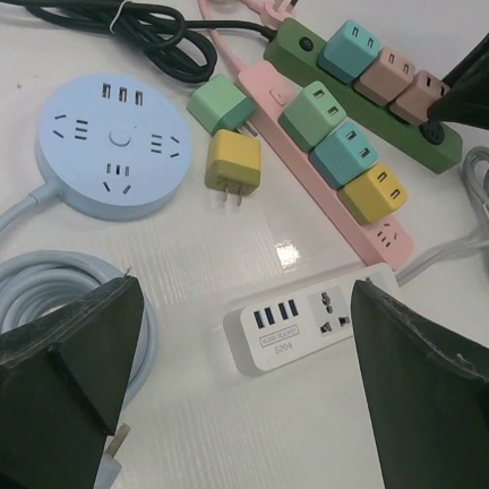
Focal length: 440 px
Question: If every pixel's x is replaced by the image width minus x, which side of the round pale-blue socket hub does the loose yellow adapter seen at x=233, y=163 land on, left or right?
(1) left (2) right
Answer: (1) left

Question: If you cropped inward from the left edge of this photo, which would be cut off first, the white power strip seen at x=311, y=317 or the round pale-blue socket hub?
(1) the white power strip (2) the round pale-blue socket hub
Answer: (2) the round pale-blue socket hub

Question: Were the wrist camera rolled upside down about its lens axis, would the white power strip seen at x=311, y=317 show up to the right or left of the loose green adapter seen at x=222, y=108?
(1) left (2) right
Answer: (1) left

